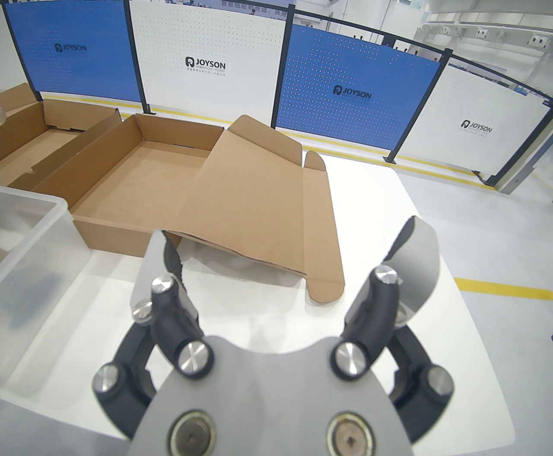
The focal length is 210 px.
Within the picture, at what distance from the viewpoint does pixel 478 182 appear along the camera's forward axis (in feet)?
7.95

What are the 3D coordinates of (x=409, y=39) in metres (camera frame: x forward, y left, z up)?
(1.739, -1.212, 1.634)

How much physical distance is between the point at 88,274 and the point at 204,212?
0.18m

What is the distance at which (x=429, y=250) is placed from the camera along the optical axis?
3.34 inches

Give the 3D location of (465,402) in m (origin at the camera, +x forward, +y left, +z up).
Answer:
(0.228, -0.235, -0.226)

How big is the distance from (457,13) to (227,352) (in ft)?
11.95

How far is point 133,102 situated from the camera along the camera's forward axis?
7.600 feet

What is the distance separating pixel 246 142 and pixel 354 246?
320 millimetres

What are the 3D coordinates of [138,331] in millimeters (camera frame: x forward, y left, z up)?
(77, 53, -43)

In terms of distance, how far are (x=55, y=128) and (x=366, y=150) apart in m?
2.69

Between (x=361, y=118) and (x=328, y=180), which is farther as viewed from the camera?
(x=361, y=118)

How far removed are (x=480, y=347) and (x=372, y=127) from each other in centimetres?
246.5

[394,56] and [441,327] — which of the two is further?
[394,56]

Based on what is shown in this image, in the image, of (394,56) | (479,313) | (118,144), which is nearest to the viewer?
(118,144)

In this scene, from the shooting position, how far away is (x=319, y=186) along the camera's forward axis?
1.559 feet

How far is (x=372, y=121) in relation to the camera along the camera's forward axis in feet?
7.30

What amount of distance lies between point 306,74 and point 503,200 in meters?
2.67

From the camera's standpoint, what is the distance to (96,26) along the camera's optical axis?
1773mm

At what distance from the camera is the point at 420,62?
5.845 feet

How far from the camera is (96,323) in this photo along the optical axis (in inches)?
9.07

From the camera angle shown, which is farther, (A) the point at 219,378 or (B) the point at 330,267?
(B) the point at 330,267

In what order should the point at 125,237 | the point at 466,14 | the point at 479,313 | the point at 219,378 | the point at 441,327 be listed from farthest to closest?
the point at 466,14 > the point at 479,313 > the point at 441,327 > the point at 125,237 > the point at 219,378

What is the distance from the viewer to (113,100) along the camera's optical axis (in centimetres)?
230.4
